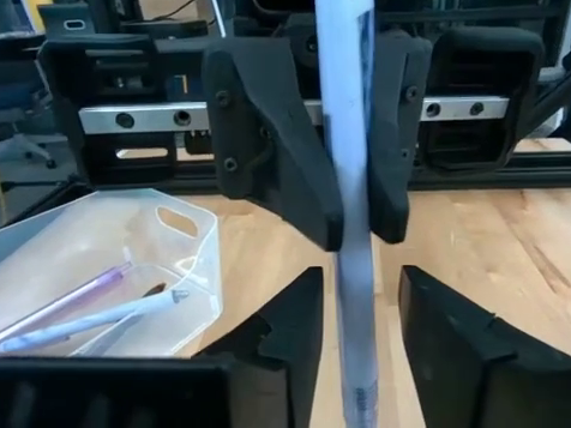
> Robot, how far up or down in your own frame do you need to shift to line up with the pen located at (347, 236)?
up 16 mm
> Left/right offset of the pen located at (347, 236) with respect to the end effector?
left 5 mm
